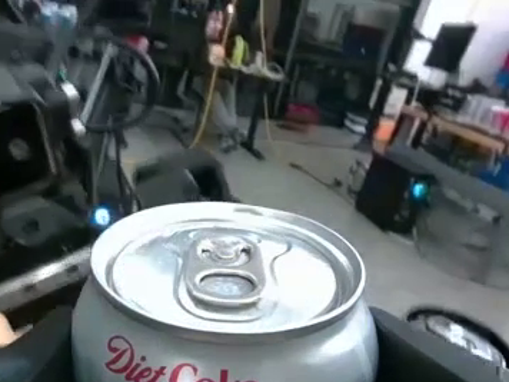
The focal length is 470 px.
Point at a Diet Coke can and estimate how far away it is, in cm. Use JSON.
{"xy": [226, 338], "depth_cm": 7.3}
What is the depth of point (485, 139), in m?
2.737
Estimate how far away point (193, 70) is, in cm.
361.1
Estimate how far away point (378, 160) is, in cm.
329.8
